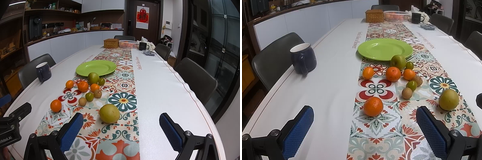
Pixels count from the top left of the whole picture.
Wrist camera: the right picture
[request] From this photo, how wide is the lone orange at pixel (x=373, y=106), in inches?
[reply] About 1.5 inches, judging by the image.
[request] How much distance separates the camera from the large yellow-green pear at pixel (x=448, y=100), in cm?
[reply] Close to 21.0 centimetres.
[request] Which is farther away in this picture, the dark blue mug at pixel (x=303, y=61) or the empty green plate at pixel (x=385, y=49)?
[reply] It would be the empty green plate.
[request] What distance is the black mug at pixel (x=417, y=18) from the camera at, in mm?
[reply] It's 939 millimetres away.
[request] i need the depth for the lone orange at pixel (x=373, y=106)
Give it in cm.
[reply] Depth: 22.7 centimetres.
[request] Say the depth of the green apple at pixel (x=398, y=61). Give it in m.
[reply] Roughly 0.352 metres.
